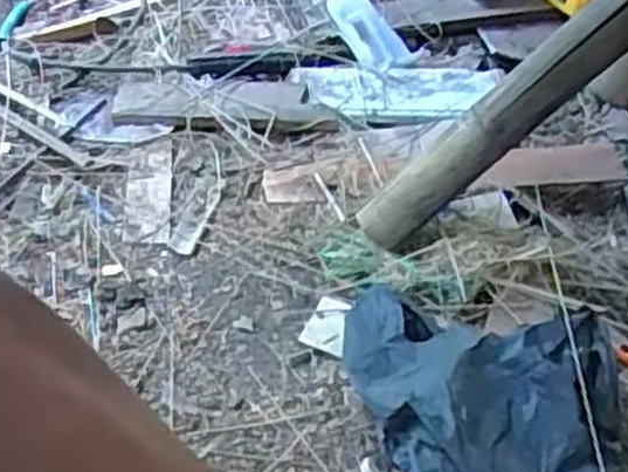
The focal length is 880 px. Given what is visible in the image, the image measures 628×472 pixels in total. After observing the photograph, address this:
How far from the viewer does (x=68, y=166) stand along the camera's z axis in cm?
101.6

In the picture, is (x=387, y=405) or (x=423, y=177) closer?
(x=387, y=405)

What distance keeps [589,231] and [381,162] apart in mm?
238

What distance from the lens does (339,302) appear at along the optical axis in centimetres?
89.8

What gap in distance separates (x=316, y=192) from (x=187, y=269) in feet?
0.58

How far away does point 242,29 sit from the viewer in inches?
51.49

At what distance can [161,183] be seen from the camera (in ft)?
3.34

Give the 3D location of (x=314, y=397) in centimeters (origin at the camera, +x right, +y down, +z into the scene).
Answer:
(-0.2, 14.4, 83.1)

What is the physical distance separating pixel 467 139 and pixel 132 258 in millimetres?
365

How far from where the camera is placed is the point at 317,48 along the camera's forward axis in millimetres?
1206

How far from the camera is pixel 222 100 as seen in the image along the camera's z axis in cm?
110.9

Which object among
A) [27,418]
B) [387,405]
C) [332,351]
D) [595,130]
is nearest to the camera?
[27,418]

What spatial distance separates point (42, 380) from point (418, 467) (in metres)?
0.55

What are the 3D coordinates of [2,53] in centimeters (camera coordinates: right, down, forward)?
(-43.0, -25.0, 116.4)

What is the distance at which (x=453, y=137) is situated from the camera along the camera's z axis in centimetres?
88.4

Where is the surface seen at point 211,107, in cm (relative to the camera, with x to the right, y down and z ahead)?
(-13.0, -16.2, 109.7)

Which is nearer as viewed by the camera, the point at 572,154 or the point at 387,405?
the point at 387,405

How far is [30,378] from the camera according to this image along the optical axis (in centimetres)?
21.1

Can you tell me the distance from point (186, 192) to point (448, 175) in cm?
30.4

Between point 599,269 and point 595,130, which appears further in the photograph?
point 595,130

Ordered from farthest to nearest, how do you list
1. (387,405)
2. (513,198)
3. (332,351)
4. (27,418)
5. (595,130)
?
(595,130)
(513,198)
(332,351)
(387,405)
(27,418)

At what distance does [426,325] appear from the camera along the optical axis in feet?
2.85

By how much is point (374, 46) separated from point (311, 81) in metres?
0.13
